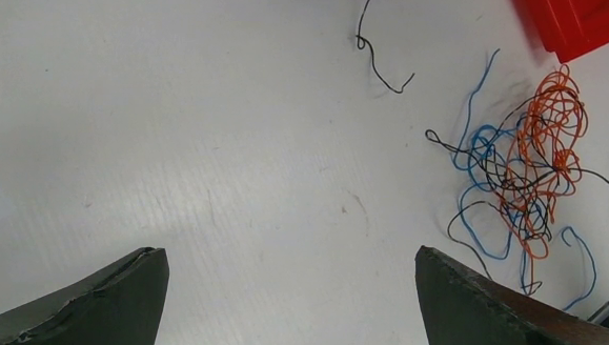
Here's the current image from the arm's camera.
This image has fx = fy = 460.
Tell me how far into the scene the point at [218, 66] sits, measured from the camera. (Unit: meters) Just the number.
0.320
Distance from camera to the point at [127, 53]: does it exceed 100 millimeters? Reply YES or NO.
YES
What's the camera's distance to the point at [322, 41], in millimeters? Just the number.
361
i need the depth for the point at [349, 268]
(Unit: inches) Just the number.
14.0
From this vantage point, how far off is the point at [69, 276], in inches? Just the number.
10.4
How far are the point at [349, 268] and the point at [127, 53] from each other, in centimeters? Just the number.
22.1
